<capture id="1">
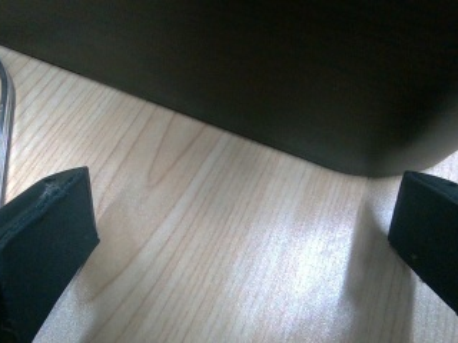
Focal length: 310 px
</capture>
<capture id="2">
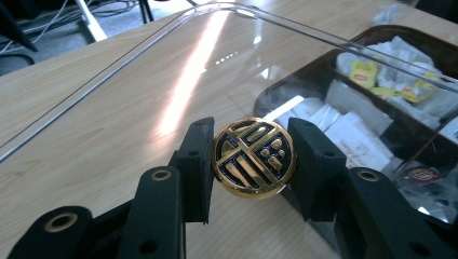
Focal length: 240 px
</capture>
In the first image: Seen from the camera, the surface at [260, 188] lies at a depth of 10 cm.
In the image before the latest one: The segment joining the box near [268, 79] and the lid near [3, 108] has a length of 10 cm.
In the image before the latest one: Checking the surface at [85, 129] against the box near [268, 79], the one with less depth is the box near [268, 79].
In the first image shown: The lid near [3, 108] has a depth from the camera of 11 cm.
